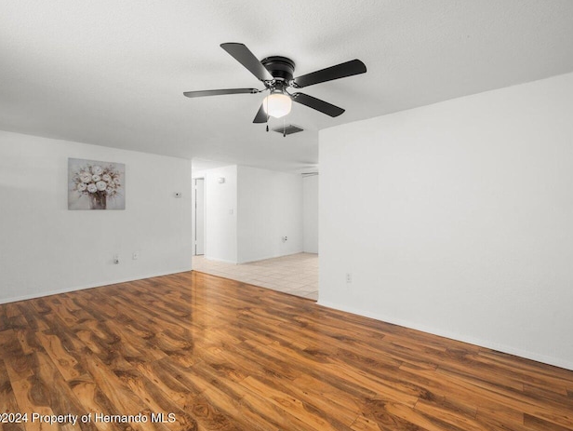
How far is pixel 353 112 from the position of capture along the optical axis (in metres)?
3.17

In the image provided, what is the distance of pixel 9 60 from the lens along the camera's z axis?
2064 mm

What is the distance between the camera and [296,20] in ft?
5.38

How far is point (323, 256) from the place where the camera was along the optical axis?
3.86 meters

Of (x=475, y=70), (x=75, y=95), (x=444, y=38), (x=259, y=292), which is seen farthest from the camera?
(x=259, y=292)

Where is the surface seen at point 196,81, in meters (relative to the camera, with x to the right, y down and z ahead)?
(-0.77, -1.14, 2.40)

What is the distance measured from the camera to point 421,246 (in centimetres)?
303

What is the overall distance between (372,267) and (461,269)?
0.93m

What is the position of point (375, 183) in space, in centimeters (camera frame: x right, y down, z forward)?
(106, -38, 337)

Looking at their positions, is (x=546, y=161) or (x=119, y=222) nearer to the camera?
(x=546, y=161)

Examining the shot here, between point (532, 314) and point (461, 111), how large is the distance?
6.39 feet

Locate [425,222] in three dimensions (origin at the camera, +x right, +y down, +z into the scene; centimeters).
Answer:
(148, 8, 300)

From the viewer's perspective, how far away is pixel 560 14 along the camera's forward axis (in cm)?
158

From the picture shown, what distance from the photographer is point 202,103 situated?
2.90m

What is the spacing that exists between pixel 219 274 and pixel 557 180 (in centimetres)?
523

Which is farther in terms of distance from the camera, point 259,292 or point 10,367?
point 259,292

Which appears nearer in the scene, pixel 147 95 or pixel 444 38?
pixel 444 38

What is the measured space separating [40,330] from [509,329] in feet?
15.3

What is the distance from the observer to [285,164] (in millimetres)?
6805

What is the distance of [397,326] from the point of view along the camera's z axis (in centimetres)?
313

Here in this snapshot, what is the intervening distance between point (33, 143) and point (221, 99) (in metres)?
3.43

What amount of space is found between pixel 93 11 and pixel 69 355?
2670 millimetres

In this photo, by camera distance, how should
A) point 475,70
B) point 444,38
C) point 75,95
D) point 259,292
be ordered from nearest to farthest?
point 444,38 → point 475,70 → point 75,95 → point 259,292
